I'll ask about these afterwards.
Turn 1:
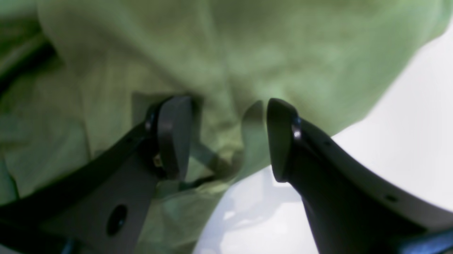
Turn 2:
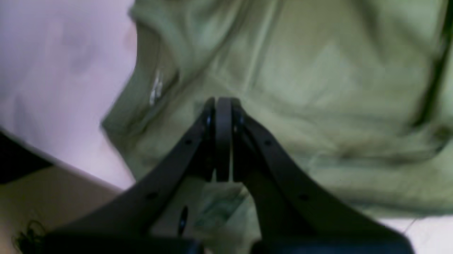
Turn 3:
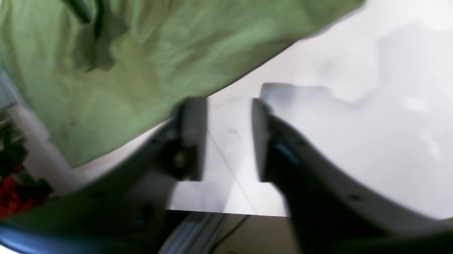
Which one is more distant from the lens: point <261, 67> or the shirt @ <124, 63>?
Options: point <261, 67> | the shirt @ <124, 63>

the shirt @ <124, 63>

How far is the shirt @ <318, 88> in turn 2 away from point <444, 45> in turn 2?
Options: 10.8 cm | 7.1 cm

10.8 cm

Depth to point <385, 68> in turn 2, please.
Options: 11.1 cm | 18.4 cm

18.4 cm

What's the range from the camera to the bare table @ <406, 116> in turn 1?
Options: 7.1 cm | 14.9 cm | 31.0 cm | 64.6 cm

14.9 cm

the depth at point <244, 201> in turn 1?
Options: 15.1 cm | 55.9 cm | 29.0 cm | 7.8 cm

15.1 cm

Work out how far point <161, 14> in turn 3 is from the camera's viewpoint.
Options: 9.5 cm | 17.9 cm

17.9 cm

